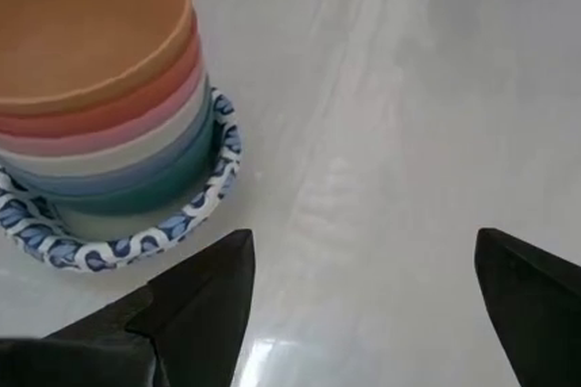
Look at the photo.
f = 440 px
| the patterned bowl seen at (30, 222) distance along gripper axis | 0.20 m |
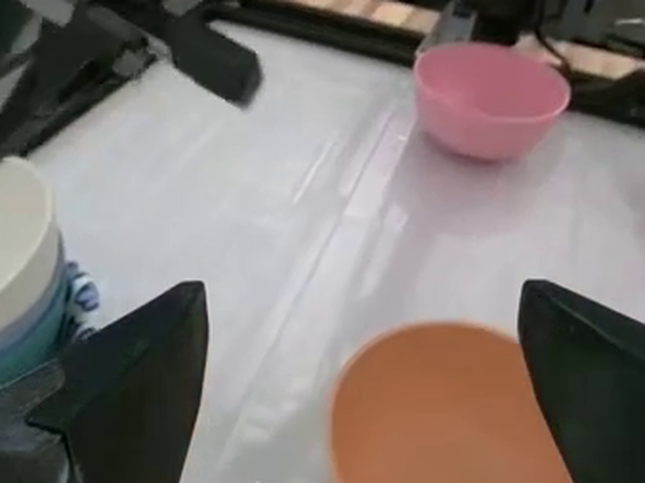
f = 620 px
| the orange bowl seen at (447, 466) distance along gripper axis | 0.20 m |
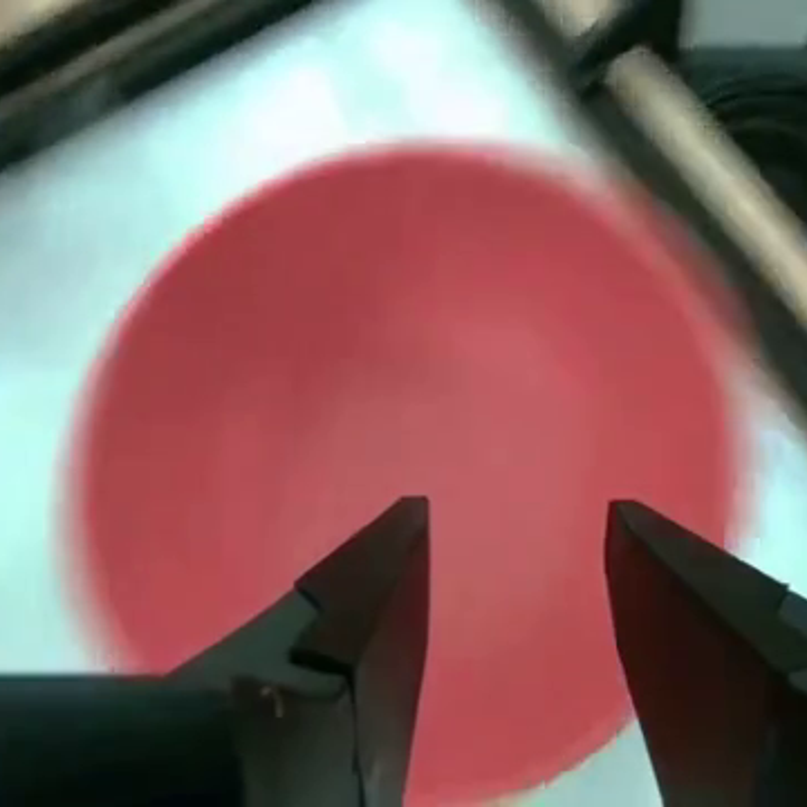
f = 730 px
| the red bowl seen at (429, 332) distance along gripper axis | 0.12 m |
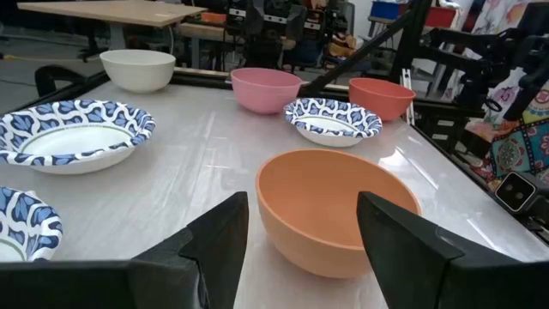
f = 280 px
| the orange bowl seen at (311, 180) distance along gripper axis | 0.21 m |
